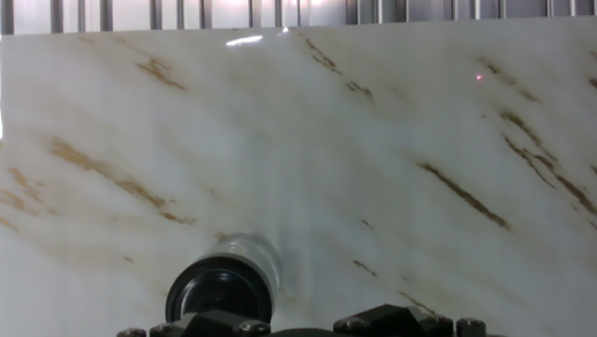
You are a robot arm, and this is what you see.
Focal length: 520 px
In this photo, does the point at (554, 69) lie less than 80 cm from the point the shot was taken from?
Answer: yep
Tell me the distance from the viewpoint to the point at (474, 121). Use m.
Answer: 0.425 m
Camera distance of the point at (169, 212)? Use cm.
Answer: 42.6 cm
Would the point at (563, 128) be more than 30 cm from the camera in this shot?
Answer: yep
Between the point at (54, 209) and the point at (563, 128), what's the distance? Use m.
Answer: 0.419 m
